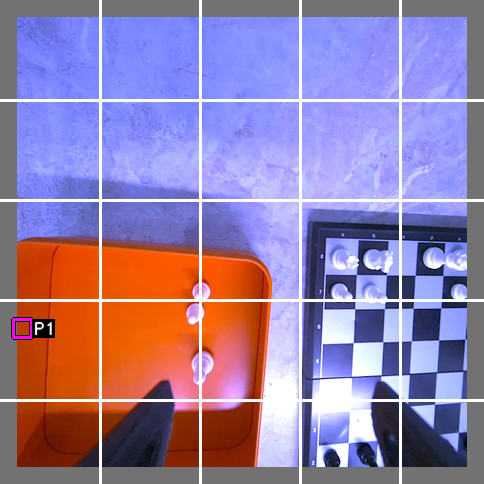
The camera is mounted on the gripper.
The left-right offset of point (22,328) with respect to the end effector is 18.6 cm left.
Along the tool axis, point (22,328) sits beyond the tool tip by 8.6 cm.
